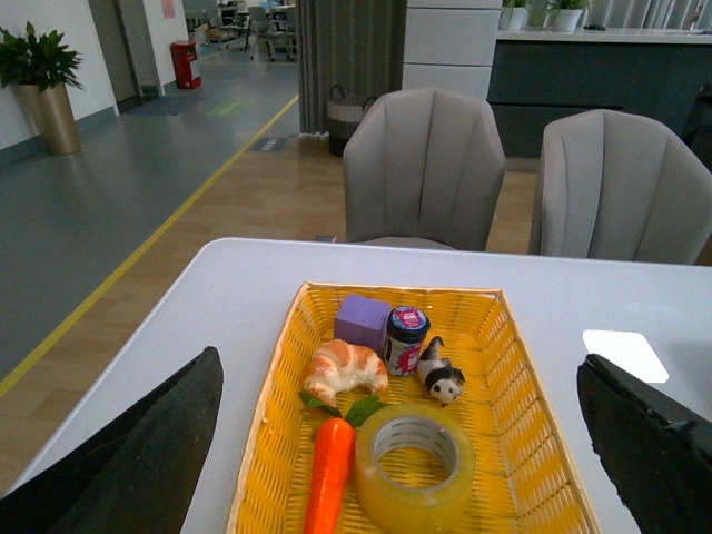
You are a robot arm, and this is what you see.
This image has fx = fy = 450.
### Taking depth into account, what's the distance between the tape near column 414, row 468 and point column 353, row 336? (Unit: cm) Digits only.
16.5

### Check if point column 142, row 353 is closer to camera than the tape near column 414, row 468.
No

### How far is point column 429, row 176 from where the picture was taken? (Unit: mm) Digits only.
1230

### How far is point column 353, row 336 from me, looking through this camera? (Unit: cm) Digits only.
54.0

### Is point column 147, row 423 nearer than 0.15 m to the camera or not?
Yes

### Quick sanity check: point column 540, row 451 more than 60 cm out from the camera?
No

